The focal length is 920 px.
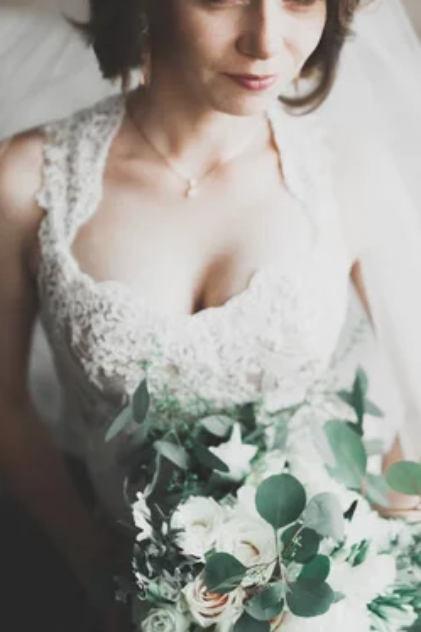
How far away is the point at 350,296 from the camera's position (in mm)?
1105

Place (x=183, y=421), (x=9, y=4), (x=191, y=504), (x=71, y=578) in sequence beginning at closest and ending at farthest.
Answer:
(x=191, y=504), (x=183, y=421), (x=71, y=578), (x=9, y=4)

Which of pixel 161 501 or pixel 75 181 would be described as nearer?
pixel 161 501

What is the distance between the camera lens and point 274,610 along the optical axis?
645 millimetres

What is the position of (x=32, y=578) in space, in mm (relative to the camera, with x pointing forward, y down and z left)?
(1268, 357, 241)

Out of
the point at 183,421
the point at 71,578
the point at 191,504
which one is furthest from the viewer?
the point at 71,578

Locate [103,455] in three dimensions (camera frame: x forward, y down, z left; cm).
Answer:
(102, 15, 12)

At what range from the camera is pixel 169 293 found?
89 cm

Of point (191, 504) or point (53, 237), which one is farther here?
point (53, 237)

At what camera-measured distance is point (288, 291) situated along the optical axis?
87cm

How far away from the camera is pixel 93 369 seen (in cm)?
90

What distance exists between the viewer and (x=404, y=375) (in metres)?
0.97

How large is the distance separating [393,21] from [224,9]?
0.28 m

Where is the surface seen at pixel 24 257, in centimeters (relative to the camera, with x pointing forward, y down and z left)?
(95, -6, 19)

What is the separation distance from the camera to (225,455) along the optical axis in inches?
29.1

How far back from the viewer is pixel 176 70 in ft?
2.76

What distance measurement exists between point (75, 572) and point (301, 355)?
40 centimetres

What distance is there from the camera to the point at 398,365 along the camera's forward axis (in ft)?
3.19

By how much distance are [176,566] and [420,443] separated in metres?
0.38

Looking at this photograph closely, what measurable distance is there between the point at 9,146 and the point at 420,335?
47cm

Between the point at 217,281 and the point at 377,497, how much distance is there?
0.25 meters

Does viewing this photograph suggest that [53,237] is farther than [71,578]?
No

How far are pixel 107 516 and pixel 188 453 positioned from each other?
33 centimetres
